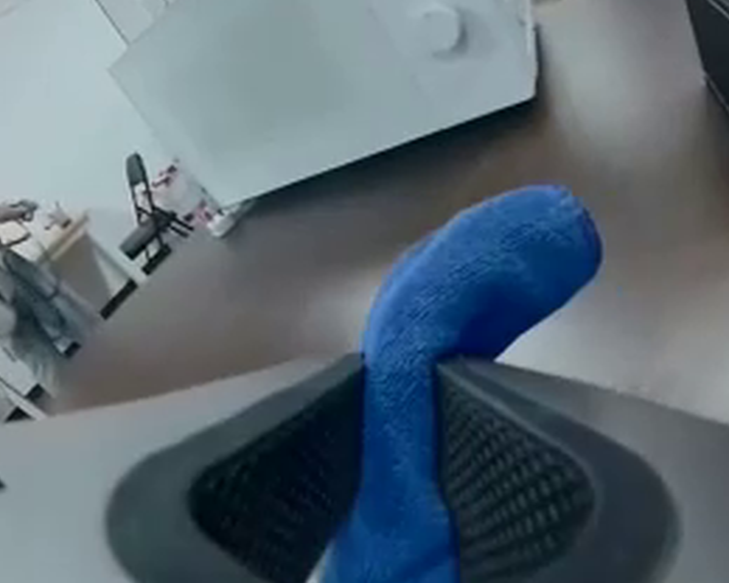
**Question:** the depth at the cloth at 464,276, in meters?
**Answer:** 0.109

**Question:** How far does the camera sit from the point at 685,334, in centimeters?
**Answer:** 16.5

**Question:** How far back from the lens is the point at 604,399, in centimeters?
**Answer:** 8.5

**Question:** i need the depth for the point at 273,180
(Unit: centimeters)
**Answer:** 50.6

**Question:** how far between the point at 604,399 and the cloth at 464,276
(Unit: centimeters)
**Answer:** 4.4

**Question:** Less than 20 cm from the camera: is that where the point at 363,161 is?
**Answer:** no

